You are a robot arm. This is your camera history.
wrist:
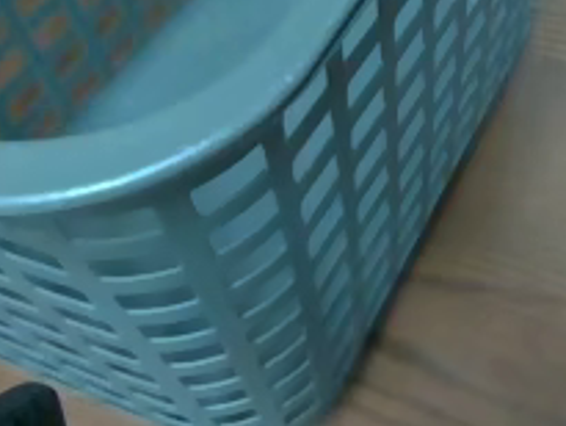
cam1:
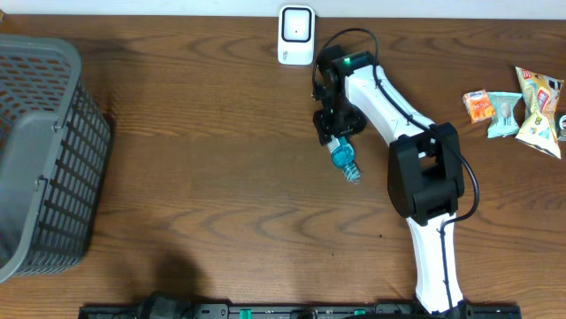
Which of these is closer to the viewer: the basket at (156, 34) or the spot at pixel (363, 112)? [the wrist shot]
the spot at pixel (363, 112)
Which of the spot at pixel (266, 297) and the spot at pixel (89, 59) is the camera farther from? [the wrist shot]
the spot at pixel (89, 59)
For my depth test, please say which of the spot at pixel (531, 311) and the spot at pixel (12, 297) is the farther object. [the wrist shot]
the spot at pixel (531, 311)
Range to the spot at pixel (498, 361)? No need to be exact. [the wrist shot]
47 cm
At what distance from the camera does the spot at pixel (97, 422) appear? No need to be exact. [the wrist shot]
50 cm
